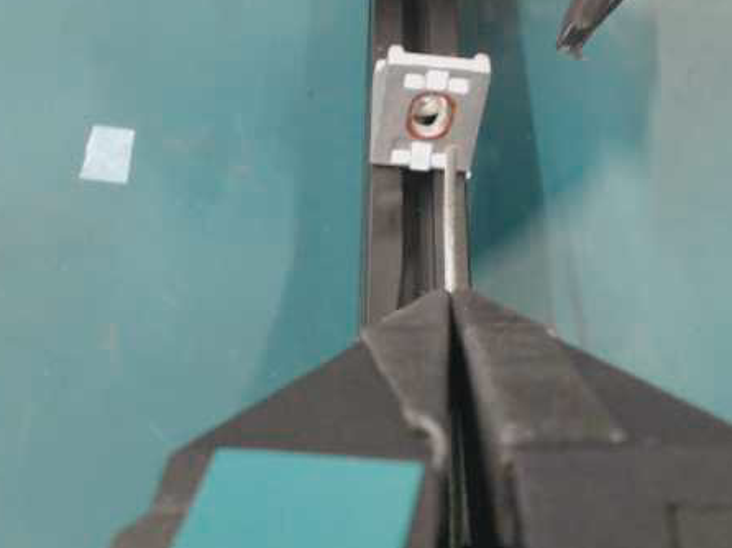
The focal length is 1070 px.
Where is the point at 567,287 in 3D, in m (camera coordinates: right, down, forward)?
(0.047, 0.003, 0.248)

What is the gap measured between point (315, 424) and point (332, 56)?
0.21 metres

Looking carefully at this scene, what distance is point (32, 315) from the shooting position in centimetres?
22.6

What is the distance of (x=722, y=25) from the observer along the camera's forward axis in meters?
0.32

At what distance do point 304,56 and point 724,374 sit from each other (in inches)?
5.37

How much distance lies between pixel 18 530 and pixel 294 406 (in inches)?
4.77

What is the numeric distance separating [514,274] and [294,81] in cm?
8.0

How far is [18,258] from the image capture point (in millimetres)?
235

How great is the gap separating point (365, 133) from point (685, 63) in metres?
0.11

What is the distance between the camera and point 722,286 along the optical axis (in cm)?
25.4

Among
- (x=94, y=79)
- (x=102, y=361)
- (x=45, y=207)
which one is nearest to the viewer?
(x=102, y=361)

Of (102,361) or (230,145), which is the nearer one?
(102,361)

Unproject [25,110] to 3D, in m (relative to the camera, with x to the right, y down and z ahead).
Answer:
(-0.082, -0.040, 0.263)

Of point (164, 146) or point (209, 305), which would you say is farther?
point (164, 146)

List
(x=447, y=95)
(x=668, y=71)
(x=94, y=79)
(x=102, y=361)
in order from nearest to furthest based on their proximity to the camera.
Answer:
(x=447, y=95)
(x=102, y=361)
(x=94, y=79)
(x=668, y=71)

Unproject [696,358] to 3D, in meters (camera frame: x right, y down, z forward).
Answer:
(0.075, 0.019, 0.239)

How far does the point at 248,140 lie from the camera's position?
10.46 inches

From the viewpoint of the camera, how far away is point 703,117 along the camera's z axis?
0.29 metres

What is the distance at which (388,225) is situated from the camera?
0.20 metres

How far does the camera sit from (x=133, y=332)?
227mm

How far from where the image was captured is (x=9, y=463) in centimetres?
20.5

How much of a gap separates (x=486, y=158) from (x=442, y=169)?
6.1 centimetres

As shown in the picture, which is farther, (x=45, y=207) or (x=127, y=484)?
(x=45, y=207)
